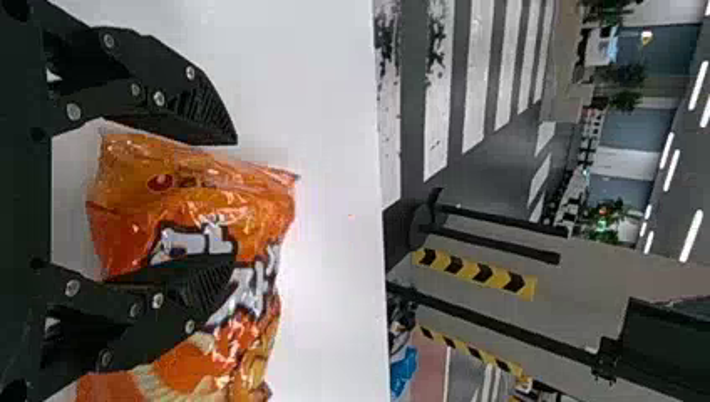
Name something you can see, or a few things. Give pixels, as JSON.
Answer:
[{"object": "orange bag", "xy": [193, 208]}]

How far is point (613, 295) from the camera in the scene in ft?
6.59

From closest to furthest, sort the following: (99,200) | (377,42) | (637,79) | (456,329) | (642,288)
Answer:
(99,200)
(377,42)
(642,288)
(456,329)
(637,79)

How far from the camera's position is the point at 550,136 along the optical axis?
271.88 inches

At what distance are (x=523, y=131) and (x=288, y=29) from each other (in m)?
5.15

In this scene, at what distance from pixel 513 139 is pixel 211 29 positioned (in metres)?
4.71

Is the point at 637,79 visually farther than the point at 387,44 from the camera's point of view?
Yes

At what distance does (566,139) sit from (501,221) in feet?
28.54

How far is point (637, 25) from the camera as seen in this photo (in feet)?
32.60

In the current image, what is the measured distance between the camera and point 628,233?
1069.7 cm

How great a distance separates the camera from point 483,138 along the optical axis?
134.43 inches

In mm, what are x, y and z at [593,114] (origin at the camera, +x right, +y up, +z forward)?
(7292, 2590, 11019)

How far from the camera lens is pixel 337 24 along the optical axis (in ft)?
1.22

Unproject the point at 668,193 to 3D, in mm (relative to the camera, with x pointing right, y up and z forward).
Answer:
(8013, 148, 9186)

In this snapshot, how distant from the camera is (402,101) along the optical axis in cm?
204.5

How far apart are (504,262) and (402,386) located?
118.8 centimetres

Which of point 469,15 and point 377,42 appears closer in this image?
point 377,42

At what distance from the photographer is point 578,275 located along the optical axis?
218.7 cm
